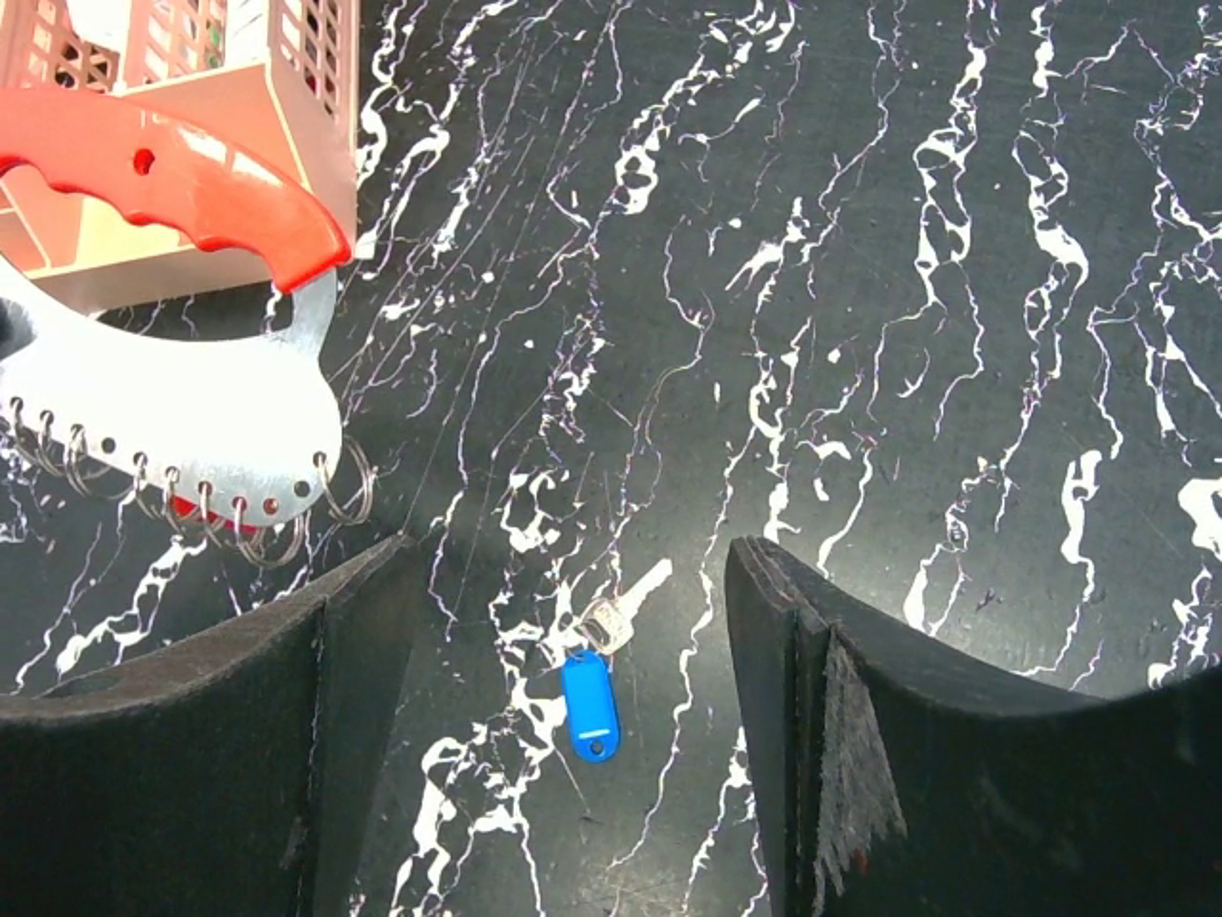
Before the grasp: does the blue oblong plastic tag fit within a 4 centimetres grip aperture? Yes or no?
yes
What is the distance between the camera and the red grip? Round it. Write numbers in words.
eighteen centimetres
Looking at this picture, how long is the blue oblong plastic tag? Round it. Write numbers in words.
five centimetres
